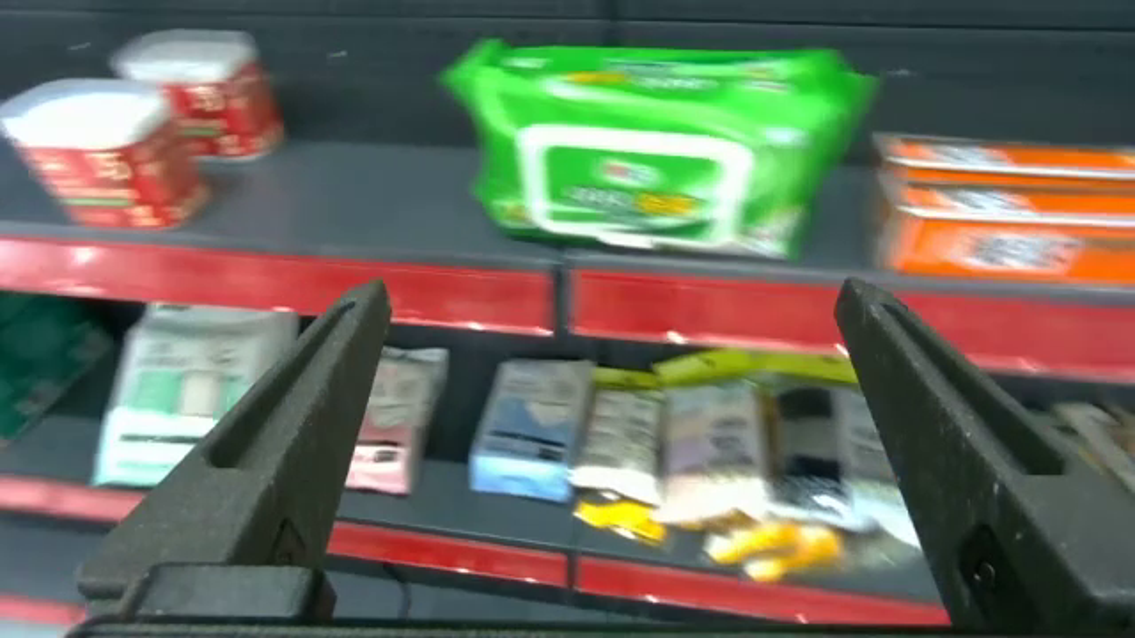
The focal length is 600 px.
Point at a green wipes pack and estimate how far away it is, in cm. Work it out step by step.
Pixel: (664, 149)
Endpoints: (483, 144), (837, 154)
Size in the image = √((837 − 483)² + (154 − 144)²) = 354 px
True size ≈ 18.5 cm
Depth = focal length × true size / size in the image = 600 × 18.5 / 354 = 31.4 cm
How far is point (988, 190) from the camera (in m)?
0.32
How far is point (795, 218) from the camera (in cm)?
33.0
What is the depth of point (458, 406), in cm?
79.6
